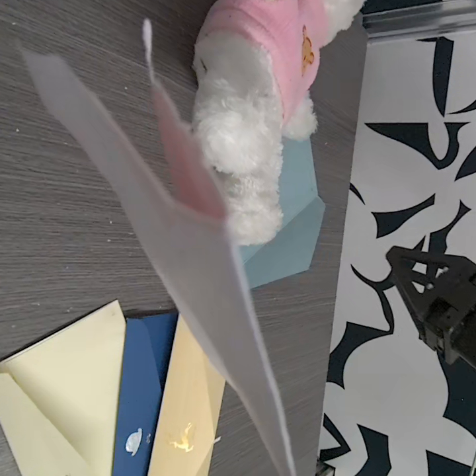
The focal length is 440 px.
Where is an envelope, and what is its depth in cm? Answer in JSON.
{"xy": [194, 384], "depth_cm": 42.2}
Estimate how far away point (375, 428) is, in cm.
77.2
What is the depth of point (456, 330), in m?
0.408
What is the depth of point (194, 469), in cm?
42.6
